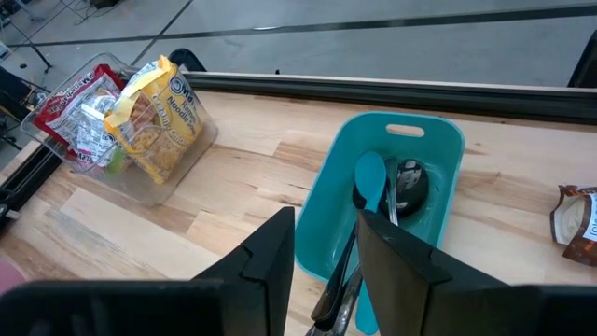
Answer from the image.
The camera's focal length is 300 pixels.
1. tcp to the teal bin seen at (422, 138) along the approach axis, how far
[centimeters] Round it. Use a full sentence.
The fingertips would draw level with the teal bin seen at (422, 138) after a forward move of 17 cm.
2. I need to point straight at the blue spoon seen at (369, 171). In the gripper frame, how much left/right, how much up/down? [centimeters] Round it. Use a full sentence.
Aligning the claw with the blue spoon seen at (369, 171) in the gripper's frame takes 6 cm right and 5 cm down.
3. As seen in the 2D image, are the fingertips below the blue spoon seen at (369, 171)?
Yes.
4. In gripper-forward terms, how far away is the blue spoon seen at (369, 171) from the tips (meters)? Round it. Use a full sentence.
Along where the gripper points, the separation between its tips and the blue spoon seen at (369, 171) is 0.18 m.
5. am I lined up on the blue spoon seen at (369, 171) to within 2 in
no
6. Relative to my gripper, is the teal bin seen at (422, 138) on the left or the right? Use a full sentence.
To reach the teal bin seen at (422, 138), the hand has to go right.
